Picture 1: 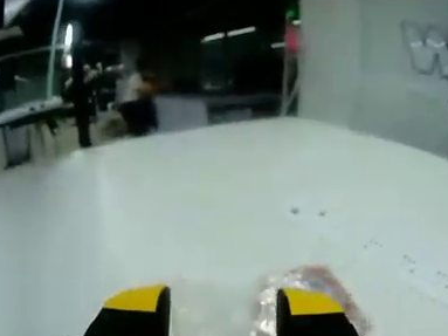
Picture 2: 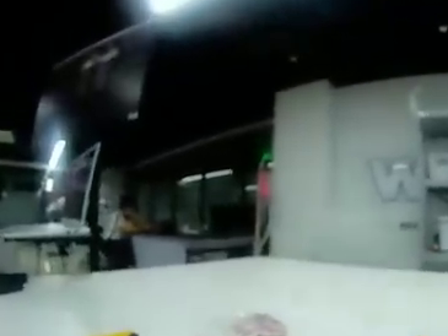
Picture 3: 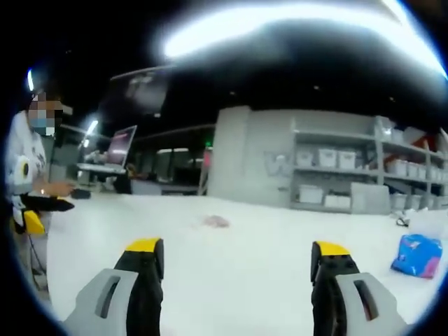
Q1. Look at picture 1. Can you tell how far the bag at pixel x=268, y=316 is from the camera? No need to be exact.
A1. approx. 0.15 metres

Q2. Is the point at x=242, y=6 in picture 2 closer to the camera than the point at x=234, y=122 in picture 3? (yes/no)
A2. yes

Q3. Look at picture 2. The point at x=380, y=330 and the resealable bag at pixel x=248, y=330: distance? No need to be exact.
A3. approx. 0.21 metres

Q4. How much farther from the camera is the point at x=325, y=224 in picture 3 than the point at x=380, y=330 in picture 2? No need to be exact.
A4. 0.29 metres

